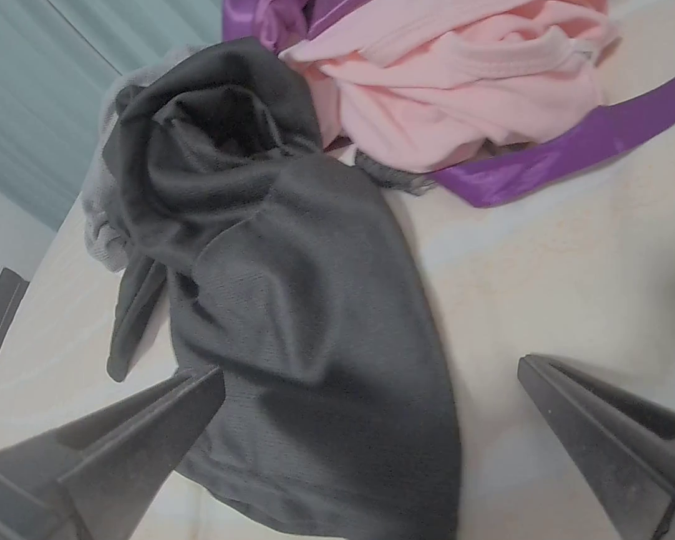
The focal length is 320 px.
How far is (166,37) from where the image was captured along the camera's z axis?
108.8 cm

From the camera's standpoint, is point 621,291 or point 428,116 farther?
point 428,116

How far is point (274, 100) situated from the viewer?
0.503 ft

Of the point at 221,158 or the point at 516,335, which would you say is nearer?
the point at 516,335

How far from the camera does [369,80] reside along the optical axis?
13.0 centimetres

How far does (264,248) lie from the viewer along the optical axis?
139 mm

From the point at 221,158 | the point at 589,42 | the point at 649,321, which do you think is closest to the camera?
the point at 649,321

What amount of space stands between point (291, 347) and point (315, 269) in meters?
0.03

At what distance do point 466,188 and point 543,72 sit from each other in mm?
55

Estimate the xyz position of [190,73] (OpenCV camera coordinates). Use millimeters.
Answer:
(-79, -98, 140)

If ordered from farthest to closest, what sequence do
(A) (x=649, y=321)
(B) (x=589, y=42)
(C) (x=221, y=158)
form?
(C) (x=221, y=158) > (B) (x=589, y=42) > (A) (x=649, y=321)

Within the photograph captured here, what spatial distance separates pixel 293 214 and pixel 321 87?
0.260ft

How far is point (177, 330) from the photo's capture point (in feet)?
0.54

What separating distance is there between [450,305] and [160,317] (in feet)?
0.65

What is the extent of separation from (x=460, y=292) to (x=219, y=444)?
0.11 metres

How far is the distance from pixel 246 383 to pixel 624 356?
12.7cm

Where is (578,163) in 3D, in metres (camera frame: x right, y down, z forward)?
(0.087, -0.035, 0.093)

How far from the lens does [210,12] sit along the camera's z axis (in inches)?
40.16

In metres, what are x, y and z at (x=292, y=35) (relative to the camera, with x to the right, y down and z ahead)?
(-0.028, -0.131, 0.153)

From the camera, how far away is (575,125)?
3.60 inches

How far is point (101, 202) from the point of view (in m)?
0.27

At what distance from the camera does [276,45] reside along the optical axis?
16.1cm

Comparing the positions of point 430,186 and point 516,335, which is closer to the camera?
point 516,335
